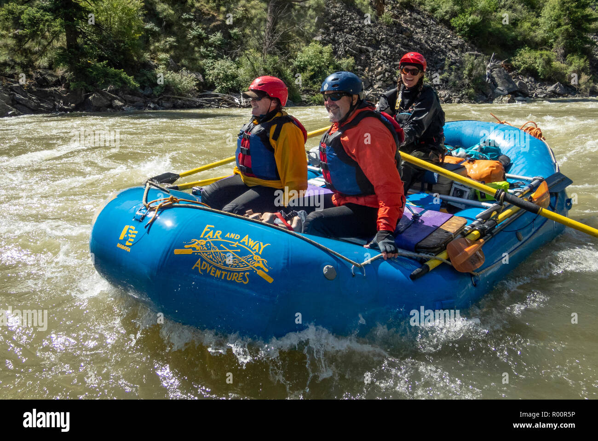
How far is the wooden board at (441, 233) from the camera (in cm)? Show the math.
Opposite edges: (419, 252), (464, 218)
Real span ≈ 39.6 cm
Span in pixels = sqrt((464 - 419)^2 + (252 - 218)^2) = 56 px
Focal length ≈ 450 px
Depth = focal length * real span / span in pixels = 450 * 39.6 / 56 = 318.2 cm
